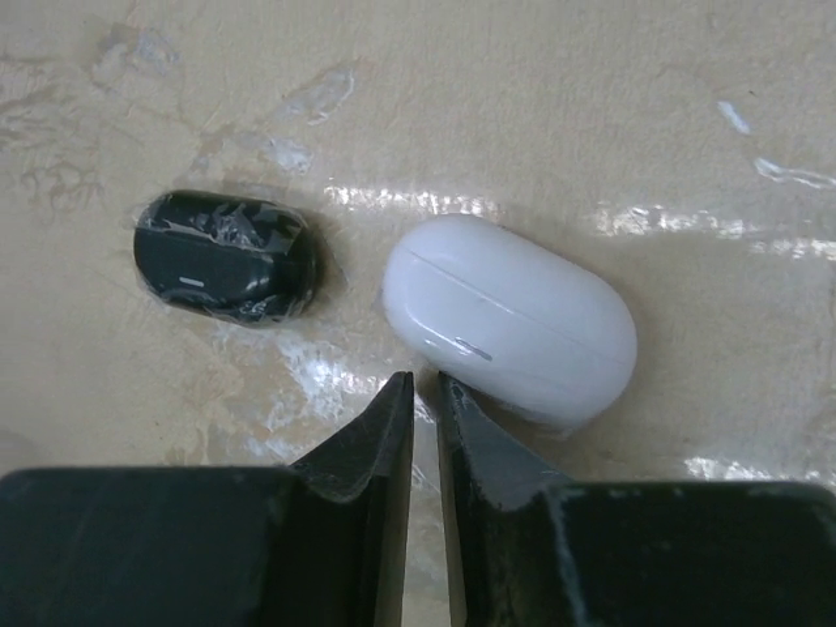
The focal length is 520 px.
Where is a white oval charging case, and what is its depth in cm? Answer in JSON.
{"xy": [510, 321], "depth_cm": 11.9}
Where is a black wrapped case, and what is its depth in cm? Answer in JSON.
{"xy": [225, 255], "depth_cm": 14.9}
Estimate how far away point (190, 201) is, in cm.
15.7
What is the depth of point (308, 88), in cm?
16.2
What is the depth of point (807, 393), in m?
0.118
